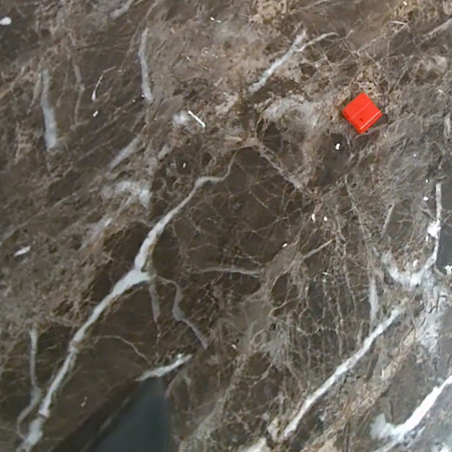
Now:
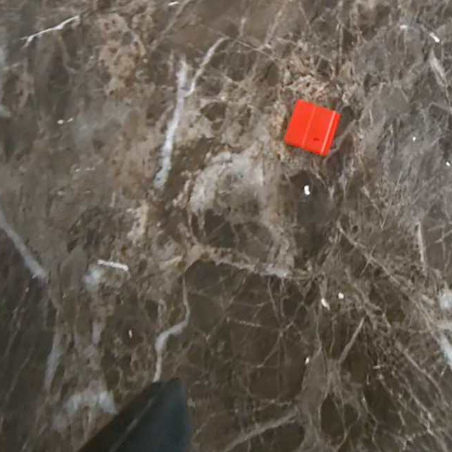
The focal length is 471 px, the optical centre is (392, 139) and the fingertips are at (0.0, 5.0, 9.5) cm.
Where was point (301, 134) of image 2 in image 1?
[353, 112]
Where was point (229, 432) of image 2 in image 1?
[212, 260]
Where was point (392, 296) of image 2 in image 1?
[356, 237]
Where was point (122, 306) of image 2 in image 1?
[188, 146]
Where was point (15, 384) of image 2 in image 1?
[91, 152]
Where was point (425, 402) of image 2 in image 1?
[342, 311]
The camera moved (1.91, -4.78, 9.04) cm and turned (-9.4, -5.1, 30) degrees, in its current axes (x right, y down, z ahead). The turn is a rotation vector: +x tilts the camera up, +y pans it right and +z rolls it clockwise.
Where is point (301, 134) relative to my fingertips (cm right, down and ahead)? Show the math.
In image 1: (353, 112)
Lens distortion: small
Without the rotation = (353, 112) rotated by (9.4, 5.1, -30) degrees = (364, 50)
Disparity in y = 50 - 134 = -84 px
Pixels from centre = 50 - 139 = -89 px
Depth = (focal length * move down - pixels from centre * move ahead) / disparity = (471 * (-4.78) - (-89) * 9.04) / (-84) = (-2251.38 - (-804.56)) / (-84) = -1446.82 / (-84) = 17.2 cm
Right of the camera = (x - centre x) * depth / focal length = (301 - 392) * 17.2 / 471 = -3.3 cm
Down from the camera = (y - centre y) * depth / focal length = (134 - 139) * 17.2 / 471 = -0.2 cm
From the fingertips = (right, down, depth) - fingertips = (-3.3, -0.2, 17.2) - (0.0, 5.0, 9.5) = (-3.3, -5.2, 7.7) cm
Between the fingers? no
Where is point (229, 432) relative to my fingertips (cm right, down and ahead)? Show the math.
In image 1: (212, 260)
Lens distortion: small
Without the rotation = (212, 260) rotated by (9.4, 5.1, -30) degrees = (322, 240)
Disparity in y = 240 - 432 = -192 px
Pixels from centre = 240 - 139 = 101 px
Depth = (focal length * move down - pixels from centre * move ahead) / disparity = (471 * (-4.78) - 101 * 9.04) / (-192) = (-2251.38 - 913.04) / (-192) = -3164.42 / (-192) = 16.5 cm
Right of the camera ≈ -5.7 cm
Down from the camera ≈ 9.6 cm
From the fingertips = (right, down, depth) - fingertips = (-5.7, 9.6, 16.5) - (0.0, 5.0, 9.5) = (-5.7, 4.6, 7.0) cm
Between the fingers? no
